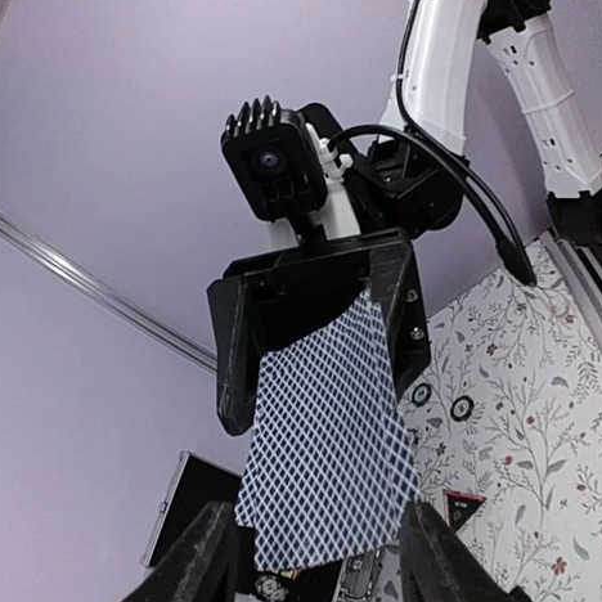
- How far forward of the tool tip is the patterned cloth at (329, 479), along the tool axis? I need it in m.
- about 0.035 m
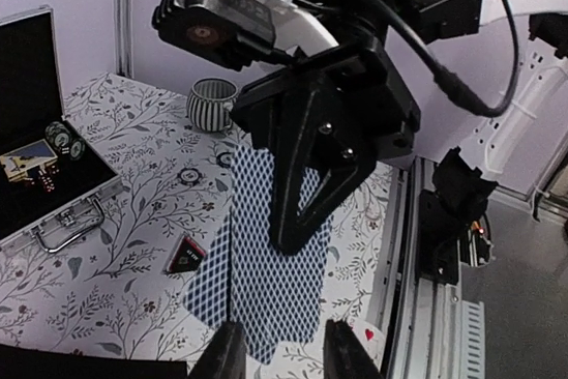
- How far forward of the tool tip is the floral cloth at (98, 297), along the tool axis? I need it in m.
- about 0.183 m
